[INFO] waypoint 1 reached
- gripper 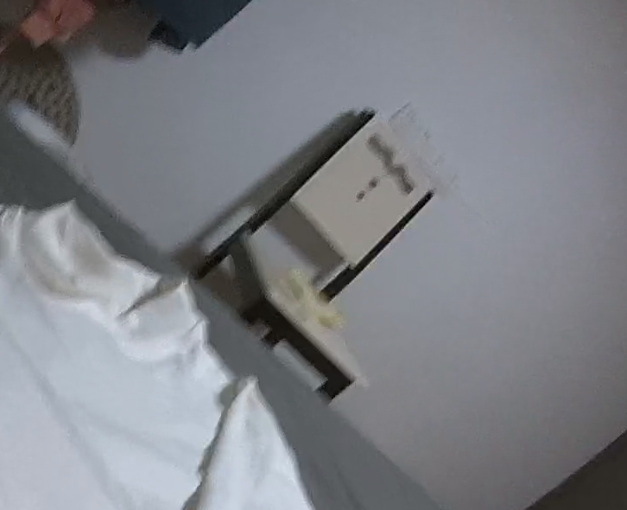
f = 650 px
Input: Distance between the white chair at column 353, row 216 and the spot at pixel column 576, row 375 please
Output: about 1.37 meters
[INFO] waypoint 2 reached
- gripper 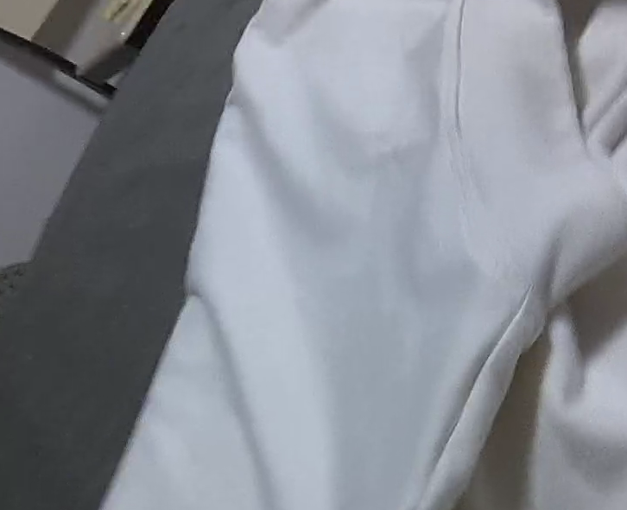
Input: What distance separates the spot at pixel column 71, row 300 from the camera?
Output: about 0.58 meters
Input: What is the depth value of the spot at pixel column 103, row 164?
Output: about 0.71 meters
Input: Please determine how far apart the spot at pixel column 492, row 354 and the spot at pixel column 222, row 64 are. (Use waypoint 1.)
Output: about 1.47 meters
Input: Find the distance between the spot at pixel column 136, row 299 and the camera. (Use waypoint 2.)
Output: about 0.47 meters
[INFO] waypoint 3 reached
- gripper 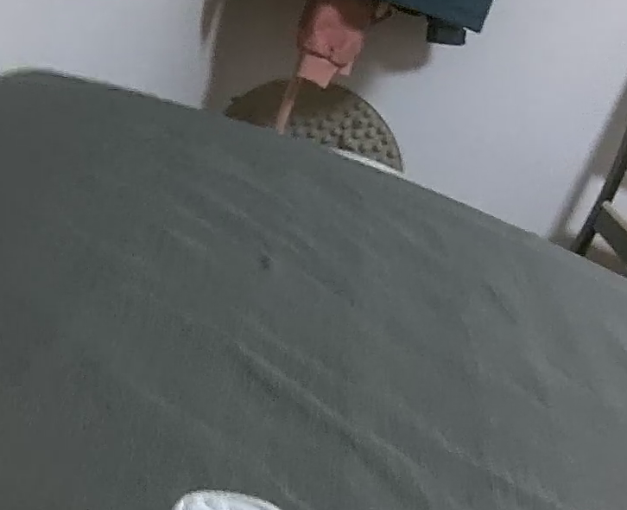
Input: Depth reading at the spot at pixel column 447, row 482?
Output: about 0.22 meters
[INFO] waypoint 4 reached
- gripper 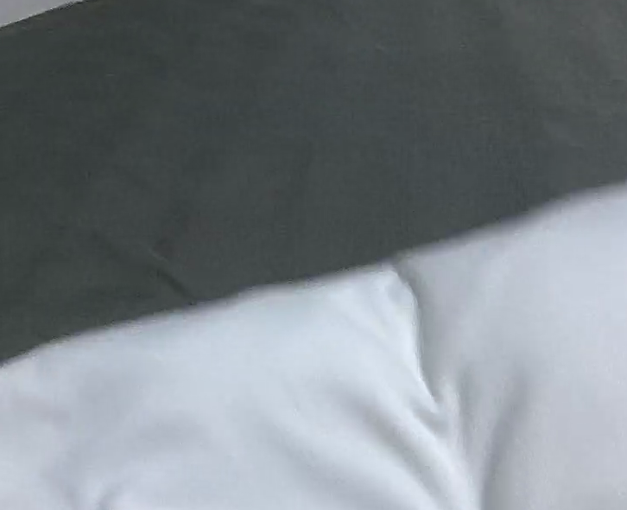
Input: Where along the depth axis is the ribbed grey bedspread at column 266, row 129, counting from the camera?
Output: about 0.34 meters
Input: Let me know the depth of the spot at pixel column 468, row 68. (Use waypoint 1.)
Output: about 1.92 meters
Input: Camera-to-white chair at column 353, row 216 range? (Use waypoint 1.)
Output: about 1.95 meters
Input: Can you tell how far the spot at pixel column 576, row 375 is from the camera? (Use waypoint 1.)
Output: about 2.63 meters
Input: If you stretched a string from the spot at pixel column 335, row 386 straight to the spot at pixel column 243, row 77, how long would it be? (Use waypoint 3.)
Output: about 1.35 meters
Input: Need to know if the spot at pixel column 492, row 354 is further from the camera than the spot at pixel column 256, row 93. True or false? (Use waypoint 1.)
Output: true
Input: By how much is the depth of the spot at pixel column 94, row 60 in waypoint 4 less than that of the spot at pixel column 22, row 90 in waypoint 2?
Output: 1.19 meters
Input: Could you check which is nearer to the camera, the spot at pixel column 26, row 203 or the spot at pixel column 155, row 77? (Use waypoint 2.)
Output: the spot at pixel column 155, row 77
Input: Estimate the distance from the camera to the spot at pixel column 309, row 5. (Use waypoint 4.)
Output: about 0.49 meters
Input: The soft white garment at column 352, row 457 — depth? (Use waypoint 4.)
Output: about 0.15 meters
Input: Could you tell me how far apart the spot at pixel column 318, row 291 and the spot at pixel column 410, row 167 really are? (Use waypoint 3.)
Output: about 1.43 meters
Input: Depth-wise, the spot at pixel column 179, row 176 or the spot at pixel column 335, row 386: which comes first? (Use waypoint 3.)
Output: the spot at pixel column 335, row 386
